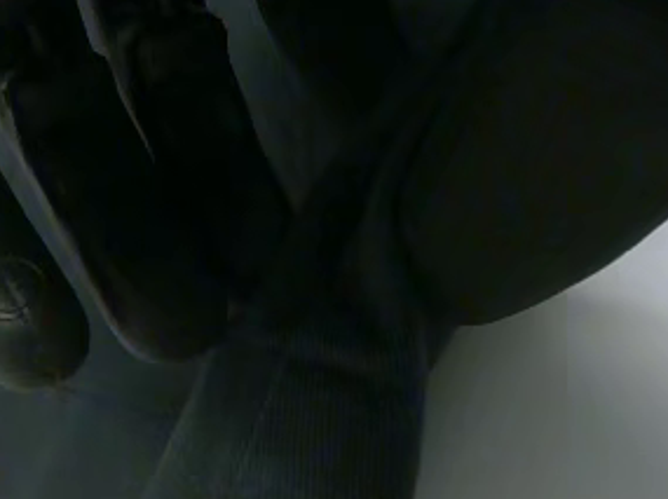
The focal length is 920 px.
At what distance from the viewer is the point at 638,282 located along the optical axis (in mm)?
164

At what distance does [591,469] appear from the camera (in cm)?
15.0

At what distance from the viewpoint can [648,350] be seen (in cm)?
15.7

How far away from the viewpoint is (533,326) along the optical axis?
16.7 cm

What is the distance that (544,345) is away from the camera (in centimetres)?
16.4

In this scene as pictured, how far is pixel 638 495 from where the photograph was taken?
0.479ft

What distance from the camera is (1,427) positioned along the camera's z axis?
22.0 cm
